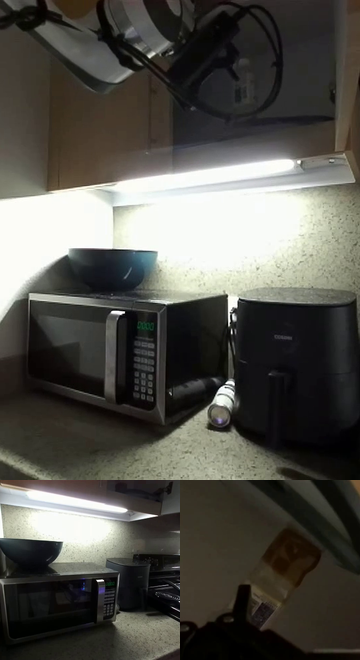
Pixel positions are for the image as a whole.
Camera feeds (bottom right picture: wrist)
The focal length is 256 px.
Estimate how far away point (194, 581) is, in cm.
48.9
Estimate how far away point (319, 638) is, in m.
0.537
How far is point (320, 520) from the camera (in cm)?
21.8
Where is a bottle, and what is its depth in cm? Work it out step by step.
Pixel: (289, 558)
Edges: (258, 564), (291, 591)
Size in pixels = √((291 − 258)² + (591 − 564)²) = 43 px
Actual size ≈ 5.6 cm
Depth = focal length × actual size / size in pixels = 256 × 5.6 / 43 = 33.3 cm
